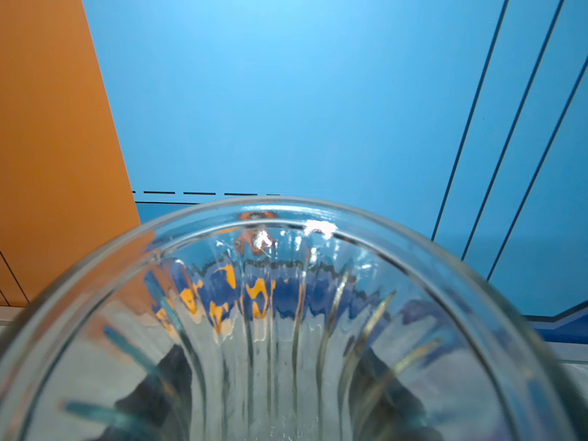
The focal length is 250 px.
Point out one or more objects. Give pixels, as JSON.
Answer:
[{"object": "clear vase", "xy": [269, 324]}]

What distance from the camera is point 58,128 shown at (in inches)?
9.07

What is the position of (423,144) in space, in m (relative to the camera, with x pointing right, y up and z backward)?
(0.122, 0.067, -0.247)

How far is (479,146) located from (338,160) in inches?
5.10

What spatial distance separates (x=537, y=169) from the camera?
0.26 m

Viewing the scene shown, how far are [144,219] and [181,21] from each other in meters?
0.19

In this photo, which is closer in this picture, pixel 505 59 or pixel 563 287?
pixel 505 59

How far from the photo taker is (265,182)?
262 mm

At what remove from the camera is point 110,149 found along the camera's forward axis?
0.792 ft

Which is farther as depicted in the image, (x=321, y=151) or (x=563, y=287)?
(x=563, y=287)

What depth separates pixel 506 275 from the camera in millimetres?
313

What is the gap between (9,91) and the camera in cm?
21.3

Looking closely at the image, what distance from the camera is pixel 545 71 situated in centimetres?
22.2

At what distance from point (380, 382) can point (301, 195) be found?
0.20m

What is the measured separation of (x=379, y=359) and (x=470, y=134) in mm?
235

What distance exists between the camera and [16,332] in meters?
0.07

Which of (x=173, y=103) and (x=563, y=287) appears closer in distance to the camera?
(x=173, y=103)

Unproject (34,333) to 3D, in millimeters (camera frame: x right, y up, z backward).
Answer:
(-76, -31, -66)
